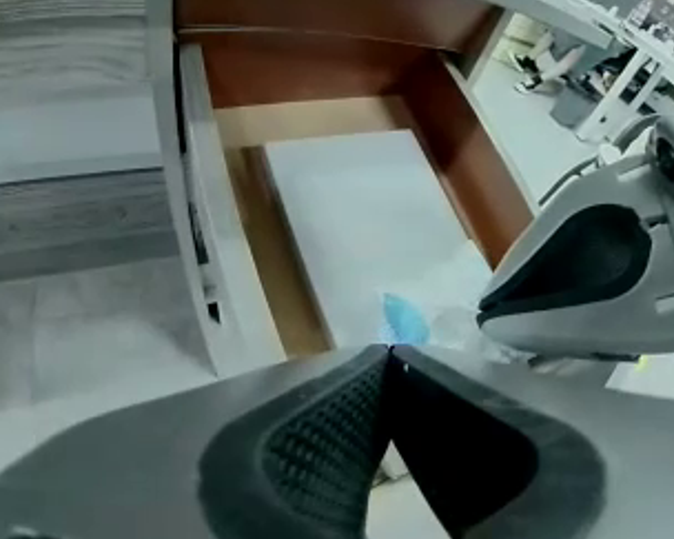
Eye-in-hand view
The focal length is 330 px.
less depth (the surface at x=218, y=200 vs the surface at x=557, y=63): The surface at x=218, y=200.
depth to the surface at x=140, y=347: 45.1 cm.
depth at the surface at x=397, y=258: 19.4 cm.
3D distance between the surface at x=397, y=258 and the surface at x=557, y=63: 267.9 cm.
